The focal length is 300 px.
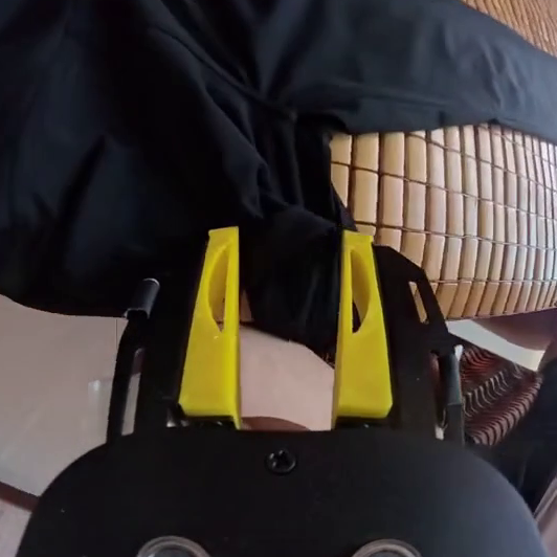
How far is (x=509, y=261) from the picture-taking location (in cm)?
30.2

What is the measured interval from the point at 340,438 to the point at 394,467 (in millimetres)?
13

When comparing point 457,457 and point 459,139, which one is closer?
point 457,457

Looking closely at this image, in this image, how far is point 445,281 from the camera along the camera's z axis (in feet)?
0.908

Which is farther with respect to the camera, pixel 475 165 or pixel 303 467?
pixel 475 165

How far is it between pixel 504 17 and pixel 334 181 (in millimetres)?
504

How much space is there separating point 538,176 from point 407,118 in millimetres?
270

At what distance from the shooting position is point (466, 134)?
27.0cm

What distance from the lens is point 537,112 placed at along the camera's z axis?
305 mm

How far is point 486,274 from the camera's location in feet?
0.961

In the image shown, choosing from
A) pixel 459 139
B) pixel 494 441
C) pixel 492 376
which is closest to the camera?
pixel 459 139

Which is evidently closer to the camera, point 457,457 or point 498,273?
point 457,457

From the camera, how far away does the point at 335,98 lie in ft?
0.685

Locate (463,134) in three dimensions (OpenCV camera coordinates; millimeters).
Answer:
(213, -158, 268)

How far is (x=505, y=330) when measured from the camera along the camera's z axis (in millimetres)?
702

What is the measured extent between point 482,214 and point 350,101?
0.664 ft

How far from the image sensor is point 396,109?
232mm

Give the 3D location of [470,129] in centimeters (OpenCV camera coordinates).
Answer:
(22.9, -16.9, 27.1)

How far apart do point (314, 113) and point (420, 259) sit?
167 mm

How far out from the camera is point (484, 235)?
28.4 cm

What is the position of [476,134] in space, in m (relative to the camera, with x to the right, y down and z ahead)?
(0.240, -0.165, 0.274)

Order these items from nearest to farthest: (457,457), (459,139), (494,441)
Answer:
(457,457) → (459,139) → (494,441)

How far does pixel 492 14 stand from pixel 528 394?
2.224ft
